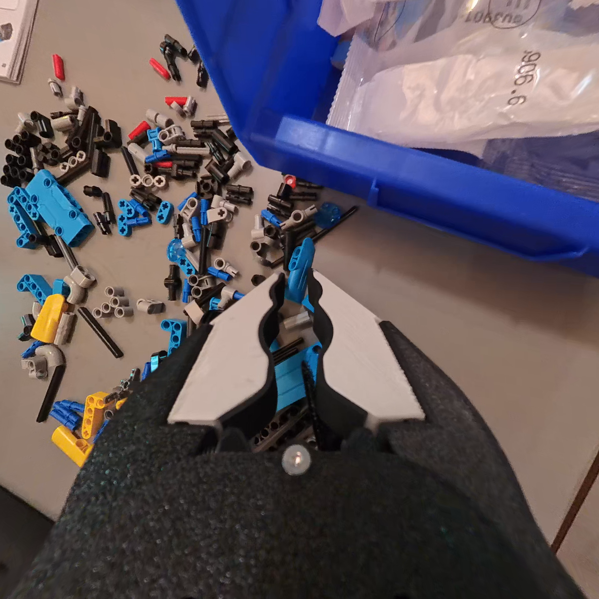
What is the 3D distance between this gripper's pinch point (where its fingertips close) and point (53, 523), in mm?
265

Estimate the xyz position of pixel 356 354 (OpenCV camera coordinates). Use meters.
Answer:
(0.018, 0.018, 0.081)

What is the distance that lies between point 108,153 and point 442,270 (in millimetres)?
238

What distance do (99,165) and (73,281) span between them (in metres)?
0.082

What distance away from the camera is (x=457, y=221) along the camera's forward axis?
10.7 cm

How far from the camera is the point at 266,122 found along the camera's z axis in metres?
0.106

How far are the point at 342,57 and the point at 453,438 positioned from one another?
0.186 m

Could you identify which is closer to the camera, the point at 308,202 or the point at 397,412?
the point at 397,412

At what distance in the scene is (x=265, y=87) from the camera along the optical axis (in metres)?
0.107

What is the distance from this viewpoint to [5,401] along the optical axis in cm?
20.0

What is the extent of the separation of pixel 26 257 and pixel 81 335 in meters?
0.077

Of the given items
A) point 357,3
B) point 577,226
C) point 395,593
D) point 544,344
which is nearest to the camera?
point 395,593

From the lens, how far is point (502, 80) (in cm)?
8.3

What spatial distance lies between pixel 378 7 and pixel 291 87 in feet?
0.173

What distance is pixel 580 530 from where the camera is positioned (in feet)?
0.430

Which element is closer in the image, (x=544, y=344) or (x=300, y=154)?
(x=300, y=154)

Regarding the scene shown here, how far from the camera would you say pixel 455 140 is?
0.096 metres

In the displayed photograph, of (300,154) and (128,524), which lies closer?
(128,524)

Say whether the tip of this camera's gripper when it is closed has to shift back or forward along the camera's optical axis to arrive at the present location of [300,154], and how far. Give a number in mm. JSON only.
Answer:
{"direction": "back", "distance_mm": 47}

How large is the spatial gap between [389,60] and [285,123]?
6.8 centimetres

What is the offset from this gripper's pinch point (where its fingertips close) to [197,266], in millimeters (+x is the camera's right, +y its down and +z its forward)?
(-66, -6, 12)

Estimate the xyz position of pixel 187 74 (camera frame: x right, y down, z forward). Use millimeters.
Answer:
(-75, -150, 168)

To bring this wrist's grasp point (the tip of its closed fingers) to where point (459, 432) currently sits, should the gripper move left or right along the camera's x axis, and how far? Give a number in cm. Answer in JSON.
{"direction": "right", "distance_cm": 3.9}

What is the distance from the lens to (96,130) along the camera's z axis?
0.177 meters

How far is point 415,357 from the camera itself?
8.0cm

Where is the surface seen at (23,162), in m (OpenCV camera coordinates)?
(-0.205, -0.102, 0.187)

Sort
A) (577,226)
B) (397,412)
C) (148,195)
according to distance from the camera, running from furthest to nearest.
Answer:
1. (148,195)
2. (577,226)
3. (397,412)
